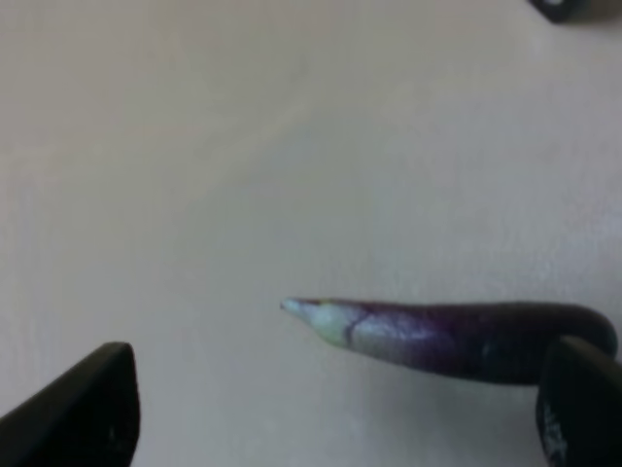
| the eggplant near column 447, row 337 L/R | right |
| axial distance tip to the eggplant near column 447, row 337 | 0.132 m |
